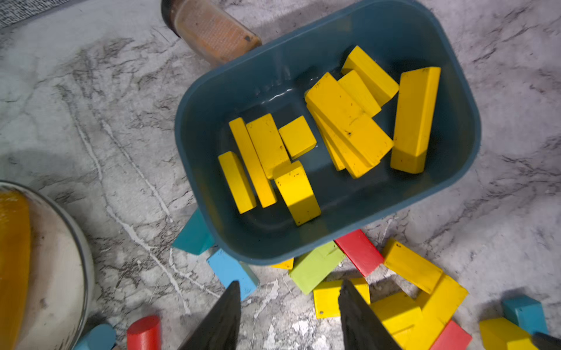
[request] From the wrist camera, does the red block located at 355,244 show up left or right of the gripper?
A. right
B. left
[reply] A
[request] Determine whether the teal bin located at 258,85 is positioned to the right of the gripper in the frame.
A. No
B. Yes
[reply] A
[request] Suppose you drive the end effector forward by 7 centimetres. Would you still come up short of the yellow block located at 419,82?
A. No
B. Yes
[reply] B
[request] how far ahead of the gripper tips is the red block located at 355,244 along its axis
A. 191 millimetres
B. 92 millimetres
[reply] B
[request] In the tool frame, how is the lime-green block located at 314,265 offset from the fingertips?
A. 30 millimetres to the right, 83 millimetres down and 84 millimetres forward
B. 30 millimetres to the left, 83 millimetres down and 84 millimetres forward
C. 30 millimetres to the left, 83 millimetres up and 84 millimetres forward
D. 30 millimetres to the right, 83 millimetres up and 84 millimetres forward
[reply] A
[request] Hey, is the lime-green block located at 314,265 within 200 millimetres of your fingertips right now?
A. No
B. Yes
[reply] B
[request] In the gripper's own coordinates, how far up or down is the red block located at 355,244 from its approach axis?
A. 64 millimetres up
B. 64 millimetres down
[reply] B
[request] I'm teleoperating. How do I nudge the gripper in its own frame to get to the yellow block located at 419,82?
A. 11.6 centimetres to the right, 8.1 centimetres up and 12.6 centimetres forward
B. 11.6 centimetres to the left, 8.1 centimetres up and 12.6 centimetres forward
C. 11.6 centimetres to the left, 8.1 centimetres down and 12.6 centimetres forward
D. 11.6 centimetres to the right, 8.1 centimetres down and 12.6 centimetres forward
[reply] A
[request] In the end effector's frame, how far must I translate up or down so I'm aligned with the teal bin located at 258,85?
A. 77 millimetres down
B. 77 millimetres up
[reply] B
